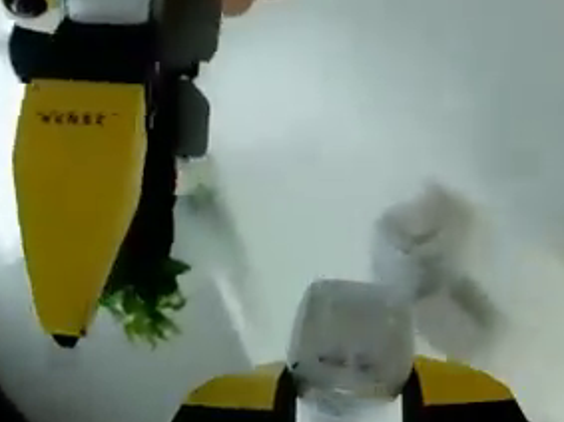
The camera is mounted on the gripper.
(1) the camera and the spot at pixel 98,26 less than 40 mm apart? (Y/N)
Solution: N
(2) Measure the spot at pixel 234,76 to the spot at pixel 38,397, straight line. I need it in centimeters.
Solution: 316.7 cm
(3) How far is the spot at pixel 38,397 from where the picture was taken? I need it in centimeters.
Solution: 255.7 cm
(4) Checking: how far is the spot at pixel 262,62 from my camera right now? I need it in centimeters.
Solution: 35.6 cm
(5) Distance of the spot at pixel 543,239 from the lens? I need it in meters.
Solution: 0.126 m
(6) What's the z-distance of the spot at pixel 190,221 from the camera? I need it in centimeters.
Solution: 88.8 cm
